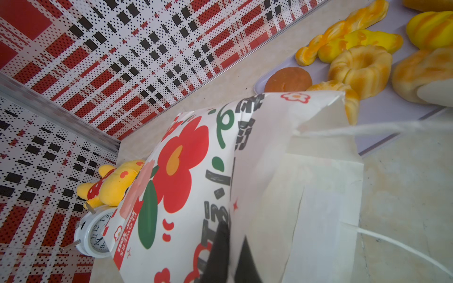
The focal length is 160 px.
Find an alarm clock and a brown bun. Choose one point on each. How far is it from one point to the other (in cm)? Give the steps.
Alarm clock: pixel (92, 246), depth ~ 28.3 cm
Brown bun: pixel (291, 79), depth ~ 30.1 cm
Gap in the image plane ~ 46.1 cm
Depth gap = 30.1 - 28.3 = 1.8 cm
Distance = sqrt(gap in the image plane**2 + depth gap**2) = sqrt(46.1**2 + 1.8**2) = 46.1 cm
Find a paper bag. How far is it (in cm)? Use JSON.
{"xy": [205, 177], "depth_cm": 11.4}
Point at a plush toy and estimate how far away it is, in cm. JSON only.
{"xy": [106, 192], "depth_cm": 31.6}
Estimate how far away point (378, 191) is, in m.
0.204
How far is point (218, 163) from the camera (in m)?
0.112
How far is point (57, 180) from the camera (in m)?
0.417
